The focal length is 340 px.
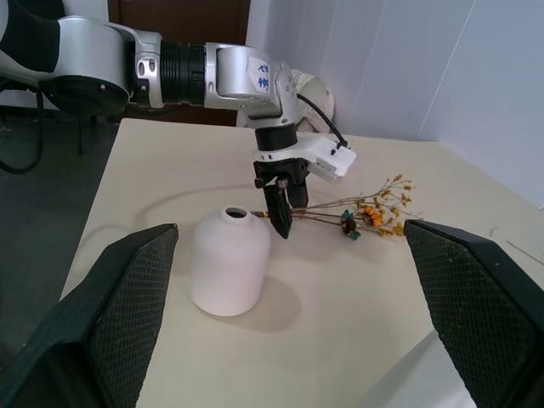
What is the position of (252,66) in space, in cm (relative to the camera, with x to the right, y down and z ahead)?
(-1.3, -12.3, 29.9)

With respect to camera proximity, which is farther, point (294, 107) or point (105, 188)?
point (105, 188)

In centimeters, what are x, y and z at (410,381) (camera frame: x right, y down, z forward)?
(6.5, 8.1, 15.1)

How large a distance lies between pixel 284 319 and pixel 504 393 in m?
0.26

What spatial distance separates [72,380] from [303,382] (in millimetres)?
243

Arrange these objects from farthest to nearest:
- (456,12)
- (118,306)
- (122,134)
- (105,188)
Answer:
1. (456,12)
2. (122,134)
3. (105,188)
4. (118,306)

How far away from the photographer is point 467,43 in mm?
746

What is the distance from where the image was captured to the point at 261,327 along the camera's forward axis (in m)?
0.30

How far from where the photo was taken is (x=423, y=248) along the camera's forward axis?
0.306ft

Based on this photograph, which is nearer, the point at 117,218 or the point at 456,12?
the point at 117,218

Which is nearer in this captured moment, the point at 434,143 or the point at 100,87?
the point at 100,87

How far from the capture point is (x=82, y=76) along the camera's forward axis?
0.824 feet

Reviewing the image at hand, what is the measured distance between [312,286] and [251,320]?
0.08m

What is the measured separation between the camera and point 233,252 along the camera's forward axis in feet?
0.87

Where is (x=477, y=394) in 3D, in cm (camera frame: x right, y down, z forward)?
(4.4, 4.0, 7.0)

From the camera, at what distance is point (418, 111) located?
2.867 feet

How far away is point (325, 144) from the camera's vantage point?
0.37m

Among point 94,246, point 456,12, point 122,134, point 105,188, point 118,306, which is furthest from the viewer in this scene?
point 456,12

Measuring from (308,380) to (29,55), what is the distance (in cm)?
31.8

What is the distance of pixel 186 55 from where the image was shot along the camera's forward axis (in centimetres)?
29.0

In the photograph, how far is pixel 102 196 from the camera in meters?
0.43

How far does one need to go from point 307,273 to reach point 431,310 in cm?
28.1

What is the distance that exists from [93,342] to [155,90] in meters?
0.27
